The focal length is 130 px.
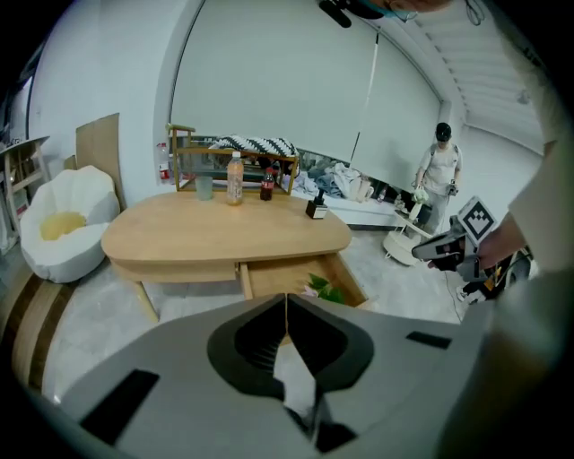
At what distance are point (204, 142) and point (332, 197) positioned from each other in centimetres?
126.9

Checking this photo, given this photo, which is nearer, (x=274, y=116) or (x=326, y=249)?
(x=326, y=249)

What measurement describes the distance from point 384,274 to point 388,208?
1076mm

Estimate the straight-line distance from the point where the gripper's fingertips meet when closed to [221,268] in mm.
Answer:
326

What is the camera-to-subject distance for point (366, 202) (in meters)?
1.49

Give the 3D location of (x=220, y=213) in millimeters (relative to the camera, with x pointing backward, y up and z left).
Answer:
(-482, 55, 250)

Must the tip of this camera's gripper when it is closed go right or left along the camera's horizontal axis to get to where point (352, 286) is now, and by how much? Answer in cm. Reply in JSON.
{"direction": "right", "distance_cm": 21.2}

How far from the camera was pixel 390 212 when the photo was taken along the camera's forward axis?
65.58 inches

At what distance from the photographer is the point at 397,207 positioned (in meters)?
1.80

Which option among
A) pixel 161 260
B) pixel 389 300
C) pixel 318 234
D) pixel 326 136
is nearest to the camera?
pixel 161 260

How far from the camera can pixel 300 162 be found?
4.632 feet

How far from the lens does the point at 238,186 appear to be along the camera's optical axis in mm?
518

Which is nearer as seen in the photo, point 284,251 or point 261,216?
point 284,251

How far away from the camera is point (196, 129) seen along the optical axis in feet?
2.67

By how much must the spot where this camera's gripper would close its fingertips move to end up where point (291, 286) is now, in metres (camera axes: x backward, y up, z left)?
(-0.296, -0.129, -0.007)

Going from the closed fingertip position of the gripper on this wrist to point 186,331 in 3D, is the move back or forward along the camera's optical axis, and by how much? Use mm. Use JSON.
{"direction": "back", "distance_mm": 61}

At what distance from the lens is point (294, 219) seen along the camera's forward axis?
22.01 inches

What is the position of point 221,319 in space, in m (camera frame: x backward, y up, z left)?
(-0.066, -0.053, 0.038)

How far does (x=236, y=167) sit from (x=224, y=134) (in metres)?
0.74

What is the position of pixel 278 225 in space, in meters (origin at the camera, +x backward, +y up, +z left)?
(-0.491, 0.011, 0.029)

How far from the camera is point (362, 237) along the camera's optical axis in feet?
5.09

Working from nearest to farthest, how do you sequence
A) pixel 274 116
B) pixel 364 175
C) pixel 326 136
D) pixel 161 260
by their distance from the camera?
pixel 161 260, pixel 274 116, pixel 326 136, pixel 364 175

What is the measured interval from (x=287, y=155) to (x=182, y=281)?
72.8 cm

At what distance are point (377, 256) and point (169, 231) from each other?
5.279 feet

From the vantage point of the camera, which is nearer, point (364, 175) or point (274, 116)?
point (274, 116)

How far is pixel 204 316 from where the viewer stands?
2.63 inches

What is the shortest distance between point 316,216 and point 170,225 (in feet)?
1.82
